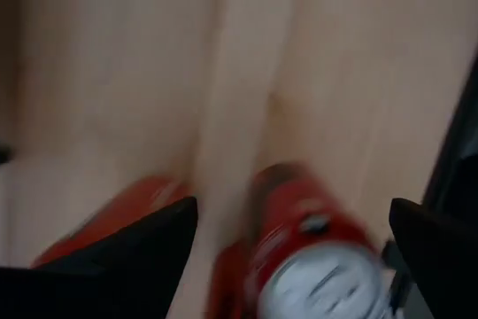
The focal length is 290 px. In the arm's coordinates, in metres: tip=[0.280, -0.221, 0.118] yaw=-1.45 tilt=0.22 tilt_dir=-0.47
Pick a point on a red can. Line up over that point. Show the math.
Red can: pixel (308, 244)
Where the gripper would land: (264, 159)
Gap right in the image ≈ 0.008 m
Gap up in the image ≈ -0.018 m
Image right, in the arm's axes = (cos(yaw), sin(yaw)) = (cos(-1.45), sin(-1.45)) = (0.121, -0.993)
Image up, in the arm's axes = (-sin(yaw), cos(yaw)) = (0.993, 0.121)
Move = gap right × image right + gap up × image up = 0.008 × (0.121, -0.993) + (-0.018) × (0.993, 0.121) = (-0.017, -0.010) m
Goal = tip + move = (0.280, -0.221) + (-0.017, -0.010) = (0.263, -0.231) m
Distance to move = √((-0.017)² + (-0.010)²) = 0.01972 m
Lined up before moving (within 0.02 m)? 0.01972 < 0.02, so yes
